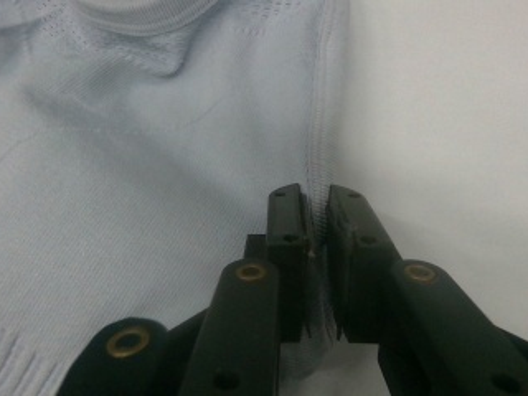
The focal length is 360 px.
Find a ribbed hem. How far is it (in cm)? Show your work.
Location: (134, 17)
Edge pixels: (83, 18), (197, 18)
Span in the image = 197 - 83 = 114 px
Actual span ~ 4.9 cm
Distance from the camera = focal length * actual span / span in the image = 360 * 4.9 / 114 = 15.5 cm
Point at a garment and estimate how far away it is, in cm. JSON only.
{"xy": [126, 119], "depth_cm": 14.4}
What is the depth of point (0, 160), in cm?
13.6
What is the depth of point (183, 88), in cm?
15.1
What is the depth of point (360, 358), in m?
0.10
